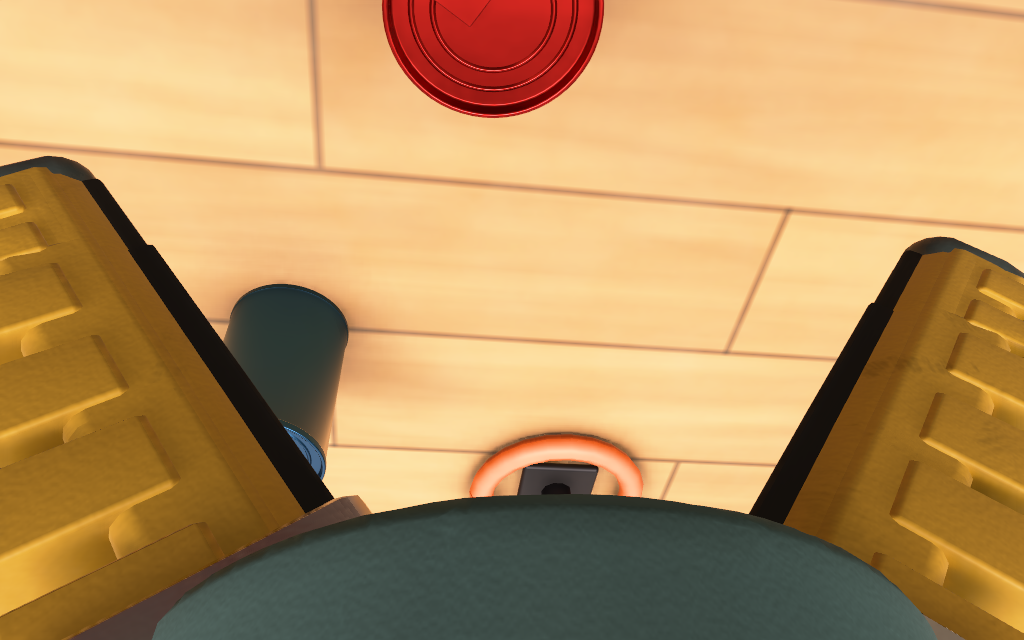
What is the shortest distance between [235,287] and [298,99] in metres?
0.113

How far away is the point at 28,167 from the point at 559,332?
33.4cm

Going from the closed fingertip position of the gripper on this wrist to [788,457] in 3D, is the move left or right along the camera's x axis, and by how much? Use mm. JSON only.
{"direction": "right", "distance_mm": 28}

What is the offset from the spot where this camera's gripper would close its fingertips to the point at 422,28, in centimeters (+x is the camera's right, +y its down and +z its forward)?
(-2.5, -7.7, 9.8)

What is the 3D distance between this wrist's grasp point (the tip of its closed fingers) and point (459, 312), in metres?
0.288

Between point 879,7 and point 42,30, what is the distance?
33.0cm

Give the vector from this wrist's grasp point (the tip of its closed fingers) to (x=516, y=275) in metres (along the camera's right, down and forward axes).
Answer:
(0.002, -0.017, 0.271)

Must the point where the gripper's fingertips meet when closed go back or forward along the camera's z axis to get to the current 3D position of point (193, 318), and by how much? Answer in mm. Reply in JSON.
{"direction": "back", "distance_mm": 35}

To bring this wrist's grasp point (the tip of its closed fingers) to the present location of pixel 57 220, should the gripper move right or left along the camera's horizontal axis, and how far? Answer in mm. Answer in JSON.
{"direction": "left", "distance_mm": 53}

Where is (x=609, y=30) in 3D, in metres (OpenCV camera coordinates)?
(0.039, -0.116, 0.306)

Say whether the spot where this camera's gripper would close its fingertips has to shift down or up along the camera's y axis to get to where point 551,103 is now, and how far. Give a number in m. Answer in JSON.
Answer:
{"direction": "up", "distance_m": 0.087}

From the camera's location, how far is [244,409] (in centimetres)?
7.4

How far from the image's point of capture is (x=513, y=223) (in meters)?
0.368

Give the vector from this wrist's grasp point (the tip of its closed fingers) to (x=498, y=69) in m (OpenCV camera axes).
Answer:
(-0.004, -0.068, 0.107)

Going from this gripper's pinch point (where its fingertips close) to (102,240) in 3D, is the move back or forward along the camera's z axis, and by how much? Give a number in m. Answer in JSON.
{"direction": "back", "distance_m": 0.030}

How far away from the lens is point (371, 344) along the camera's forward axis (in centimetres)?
41.8

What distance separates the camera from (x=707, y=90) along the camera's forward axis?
0.325m

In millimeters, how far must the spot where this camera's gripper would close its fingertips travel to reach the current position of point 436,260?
266

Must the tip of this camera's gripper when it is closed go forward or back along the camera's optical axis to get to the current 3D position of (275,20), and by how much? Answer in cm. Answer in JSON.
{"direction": "forward", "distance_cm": 18.0}

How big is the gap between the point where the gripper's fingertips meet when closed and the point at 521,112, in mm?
126
